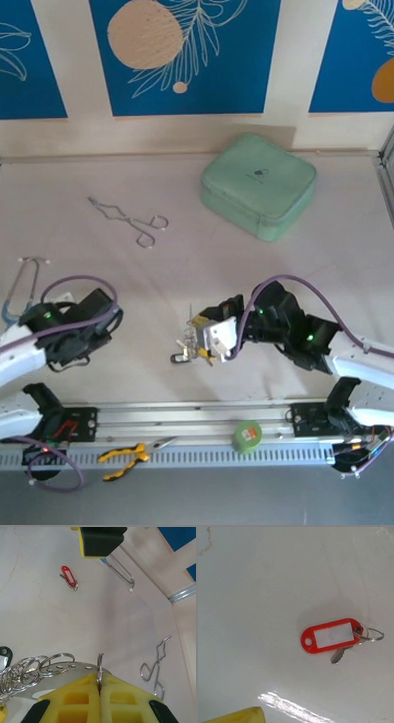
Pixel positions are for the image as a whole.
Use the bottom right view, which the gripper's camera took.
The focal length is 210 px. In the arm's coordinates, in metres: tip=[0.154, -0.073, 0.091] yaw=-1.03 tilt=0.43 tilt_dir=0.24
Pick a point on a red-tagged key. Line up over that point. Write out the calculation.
Red-tagged key: at (332, 636)
Spot straight below the gripper: (318, 678)
Offset right in the image ≈ 0.012 m
Offset up in the image ≈ 0.034 m
Image right, in the arm's axes = (cos(yaw), sin(yaw)) = (cos(-1.03), sin(-1.03)) = (0.515, -0.857)
Image up, in the arm's axes = (-sin(yaw), cos(yaw)) = (0.857, 0.515)
Move = offset right · image right + offset up · image up = 0.012 · (0.515, -0.857) + 0.034 · (0.857, 0.515) = (0.035, 0.007) m
New position = tip + move = (0.154, -0.073) + (0.035, 0.007) = (0.189, -0.066) m
Length of the move = √(0.035² + 0.007²) = 0.036 m
Lined up already (within 0.02 m)? 0.036 ≥ 0.02, so no
